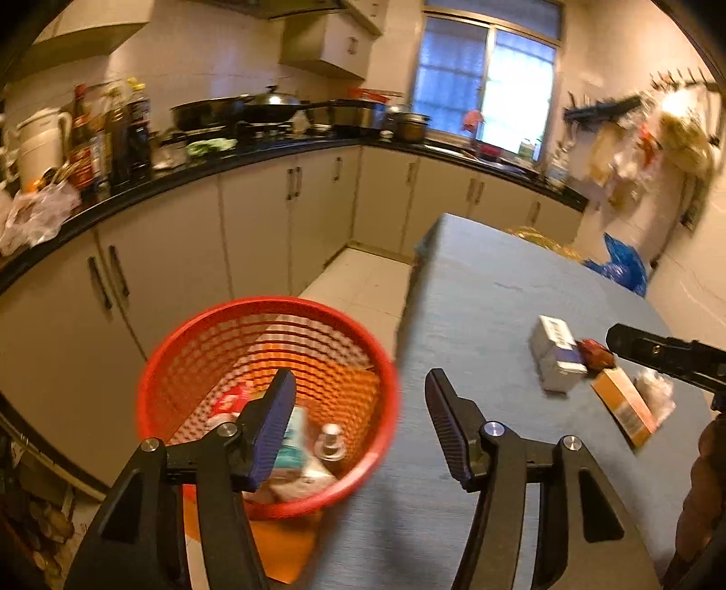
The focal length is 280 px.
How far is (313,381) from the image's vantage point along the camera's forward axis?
27.1 cm

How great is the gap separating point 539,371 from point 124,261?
29.79 inches

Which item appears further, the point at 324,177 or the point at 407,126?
the point at 407,126

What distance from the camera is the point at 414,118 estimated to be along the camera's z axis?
160.8 centimetres

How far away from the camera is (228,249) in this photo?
800 millimetres

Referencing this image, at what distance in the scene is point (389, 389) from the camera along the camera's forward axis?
198 mm

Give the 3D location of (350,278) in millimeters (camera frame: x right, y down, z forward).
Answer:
(-64, -136, 1670)

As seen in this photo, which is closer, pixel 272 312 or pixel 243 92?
pixel 272 312

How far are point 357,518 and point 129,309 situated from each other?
668 mm

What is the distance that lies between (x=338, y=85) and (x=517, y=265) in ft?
7.19

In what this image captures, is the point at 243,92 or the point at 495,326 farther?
the point at 243,92

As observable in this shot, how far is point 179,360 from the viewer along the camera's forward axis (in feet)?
0.70

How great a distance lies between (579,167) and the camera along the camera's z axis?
126.8 cm

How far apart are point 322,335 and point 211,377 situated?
5.05 inches

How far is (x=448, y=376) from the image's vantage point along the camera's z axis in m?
0.23

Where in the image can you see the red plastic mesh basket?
(254, 317)

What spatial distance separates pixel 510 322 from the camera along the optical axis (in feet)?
1.00

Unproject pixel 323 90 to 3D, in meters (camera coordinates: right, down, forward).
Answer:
(-0.293, -1.645, 1.709)
